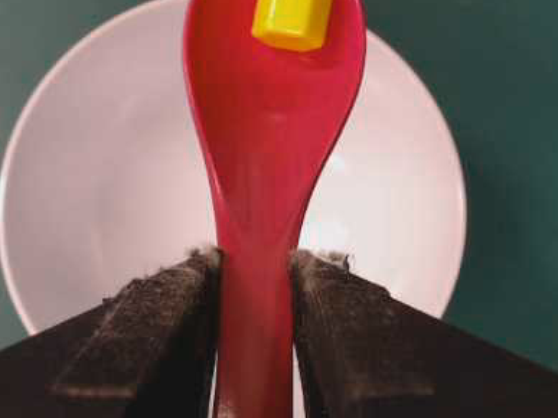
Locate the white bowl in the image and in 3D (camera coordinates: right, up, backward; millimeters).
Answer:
[103, 195], at (-66, 5, -351)

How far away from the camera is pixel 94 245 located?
13.61 inches

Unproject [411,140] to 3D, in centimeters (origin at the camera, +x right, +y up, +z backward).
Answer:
(4.7, 2.4, -33.4)

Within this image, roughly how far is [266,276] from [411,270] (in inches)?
6.75

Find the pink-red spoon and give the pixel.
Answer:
(268,165)

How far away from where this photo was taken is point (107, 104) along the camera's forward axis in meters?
0.34

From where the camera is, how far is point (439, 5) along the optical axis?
402mm

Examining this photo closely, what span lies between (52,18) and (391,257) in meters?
0.18

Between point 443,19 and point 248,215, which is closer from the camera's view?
point 248,215

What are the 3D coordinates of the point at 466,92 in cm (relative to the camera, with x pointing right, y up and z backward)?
(7.8, 4.8, -39.4)

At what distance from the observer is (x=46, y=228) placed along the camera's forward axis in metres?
0.33

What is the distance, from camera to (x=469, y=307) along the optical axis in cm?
37.4

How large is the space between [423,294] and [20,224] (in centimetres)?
13.7

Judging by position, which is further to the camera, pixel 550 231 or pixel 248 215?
pixel 550 231

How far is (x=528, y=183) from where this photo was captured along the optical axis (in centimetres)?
38.6

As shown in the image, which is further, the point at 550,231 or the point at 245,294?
the point at 550,231

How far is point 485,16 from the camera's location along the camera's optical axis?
402 millimetres

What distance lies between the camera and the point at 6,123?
15.20 inches

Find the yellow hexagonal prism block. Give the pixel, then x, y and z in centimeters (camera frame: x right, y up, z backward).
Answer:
(293, 5), at (0.3, 3.8, -17.6)

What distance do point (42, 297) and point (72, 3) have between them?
0.480ft
